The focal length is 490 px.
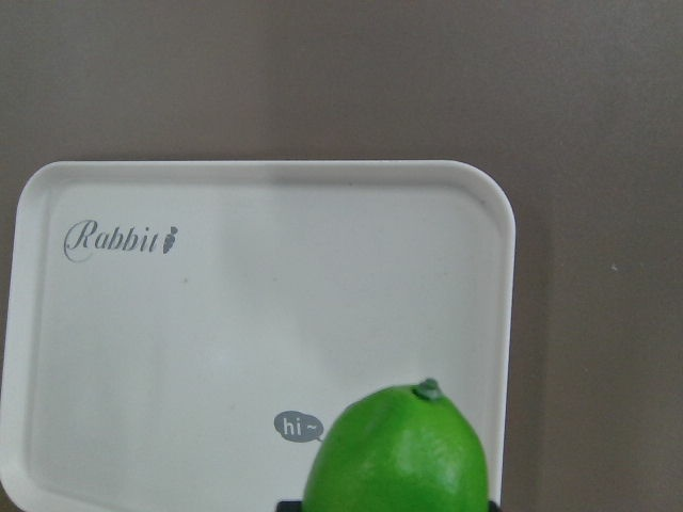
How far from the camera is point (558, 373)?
0.750 ft

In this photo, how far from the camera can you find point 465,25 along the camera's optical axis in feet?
0.821

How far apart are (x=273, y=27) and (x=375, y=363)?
198 millimetres

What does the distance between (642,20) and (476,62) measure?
0.245 feet

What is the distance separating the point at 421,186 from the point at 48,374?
0.879ft

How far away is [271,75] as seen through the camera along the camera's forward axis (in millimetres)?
283

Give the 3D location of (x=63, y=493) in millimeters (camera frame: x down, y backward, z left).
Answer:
(152, -312, 177)

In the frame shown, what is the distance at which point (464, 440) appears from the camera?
14.2 centimetres

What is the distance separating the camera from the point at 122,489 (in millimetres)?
298

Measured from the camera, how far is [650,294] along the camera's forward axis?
0.717 feet

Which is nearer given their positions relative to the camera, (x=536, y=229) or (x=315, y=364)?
(x=536, y=229)

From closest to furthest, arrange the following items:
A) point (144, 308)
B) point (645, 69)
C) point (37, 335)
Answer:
point (645, 69)
point (144, 308)
point (37, 335)

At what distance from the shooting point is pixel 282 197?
0.276 meters

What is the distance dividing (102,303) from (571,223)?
0.899ft

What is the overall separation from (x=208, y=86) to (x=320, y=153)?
0.279ft

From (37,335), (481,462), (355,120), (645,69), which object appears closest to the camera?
(481,462)

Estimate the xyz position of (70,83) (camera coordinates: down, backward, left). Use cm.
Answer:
(-11.4, -33.0, 18.2)

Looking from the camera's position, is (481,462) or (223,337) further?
(223,337)

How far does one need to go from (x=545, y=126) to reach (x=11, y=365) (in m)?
0.356

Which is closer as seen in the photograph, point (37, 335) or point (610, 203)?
point (610, 203)

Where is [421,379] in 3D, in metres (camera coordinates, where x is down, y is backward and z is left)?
(0.062, -0.247, -0.039)

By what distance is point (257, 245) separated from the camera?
0.917 ft

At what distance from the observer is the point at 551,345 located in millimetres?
230
